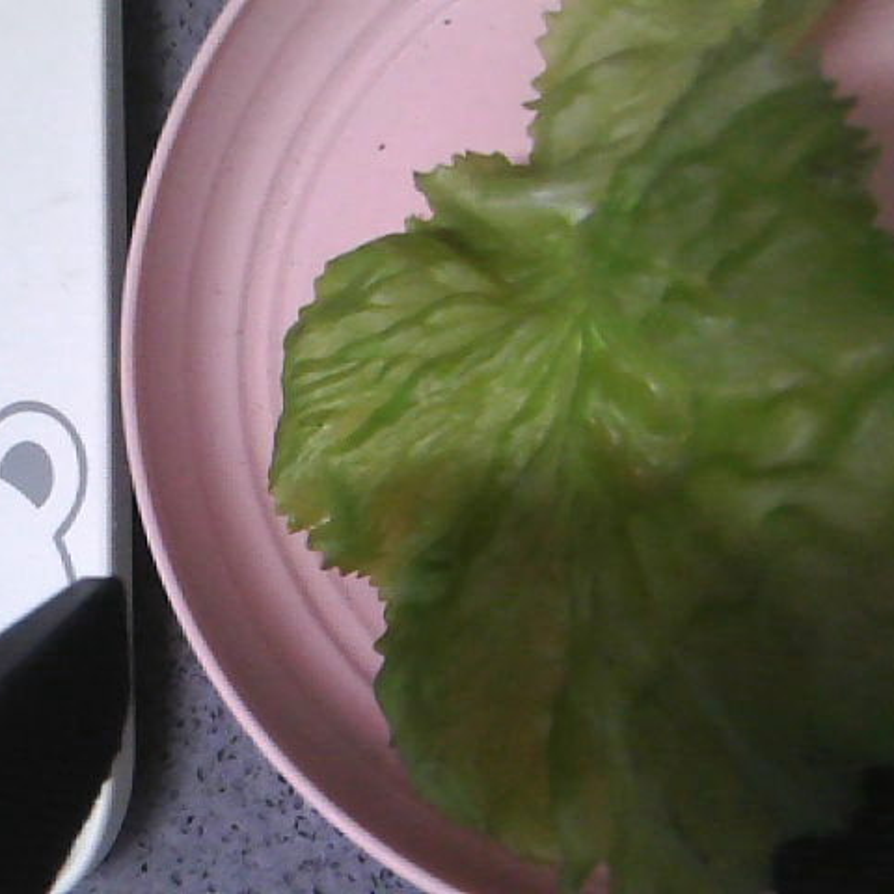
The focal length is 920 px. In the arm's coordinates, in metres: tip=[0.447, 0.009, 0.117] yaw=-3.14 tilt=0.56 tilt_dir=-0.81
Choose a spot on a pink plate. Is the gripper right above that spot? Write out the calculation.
Pink plate: at (311, 107)
Spot straight below the gripper: (432, 649)
Error right in the image ≈ -0.048 m
Error up in the image ≈ 0.094 m
Image right, in the arm's axes = (cos(yaw), sin(yaw)) = (cos(-3.14), sin(-3.14)) = (-1.000, -0.002)
Image up, in the arm's axes = (-sin(yaw), cos(yaw)) = (0.002, -1.000)
Move = error right × image right + error up × image up = -0.048 × (-1.000, -0.002) + 0.094 × (0.002, -1.000) = (0.048, -0.094) m
Goal = tip + move = (0.447, 0.009) + (0.048, -0.094) = (0.495, -0.085) m
Length of the move = √(0.048² + (-0.094)²) = 0.106 m
Lined up (within 0.02 m)? 0.106 ≥ 0.02, so no
